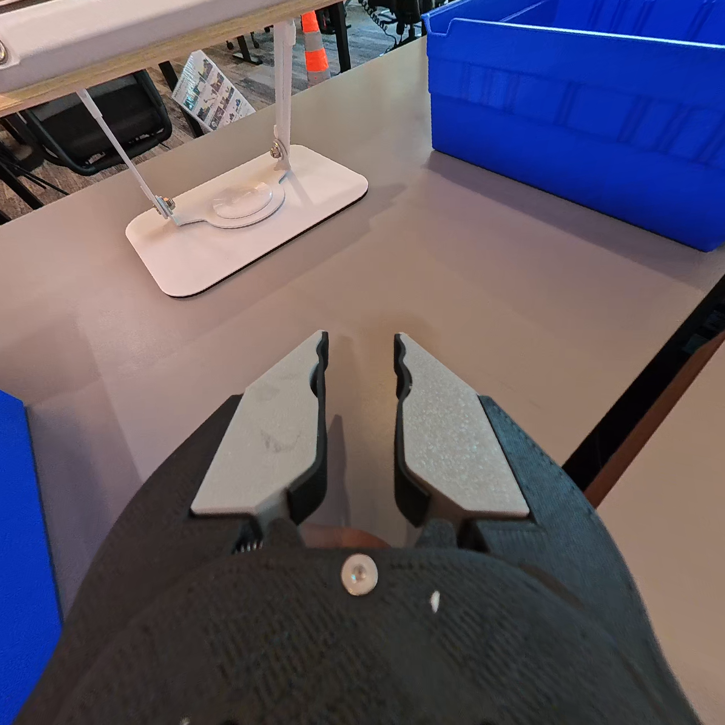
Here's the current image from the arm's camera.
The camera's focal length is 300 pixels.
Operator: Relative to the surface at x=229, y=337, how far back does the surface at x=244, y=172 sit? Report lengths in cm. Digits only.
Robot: 12.5
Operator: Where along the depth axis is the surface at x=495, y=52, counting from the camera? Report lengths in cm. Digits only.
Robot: 23.0
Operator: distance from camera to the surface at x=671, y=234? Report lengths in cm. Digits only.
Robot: 22.0
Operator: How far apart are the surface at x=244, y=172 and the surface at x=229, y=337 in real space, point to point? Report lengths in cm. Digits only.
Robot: 24.0
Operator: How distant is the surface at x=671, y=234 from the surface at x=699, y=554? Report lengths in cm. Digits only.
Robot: 21.2
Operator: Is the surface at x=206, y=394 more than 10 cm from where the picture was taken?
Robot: Yes
